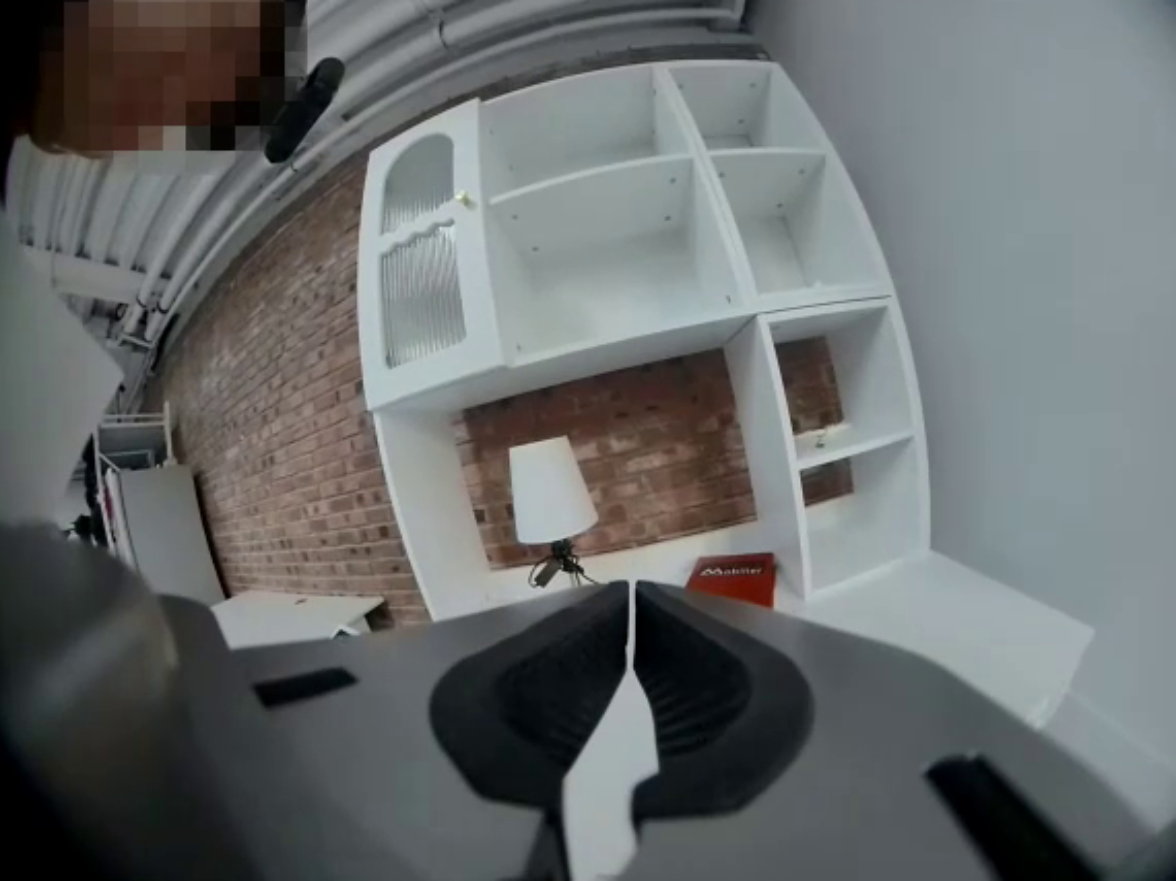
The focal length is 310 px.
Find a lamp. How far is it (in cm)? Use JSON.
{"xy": [551, 498], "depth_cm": 52.5}
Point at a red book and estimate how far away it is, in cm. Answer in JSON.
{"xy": [721, 576], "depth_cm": 58.9}
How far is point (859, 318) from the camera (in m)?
0.532
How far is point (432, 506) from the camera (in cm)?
58.9
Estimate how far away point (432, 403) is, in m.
0.567
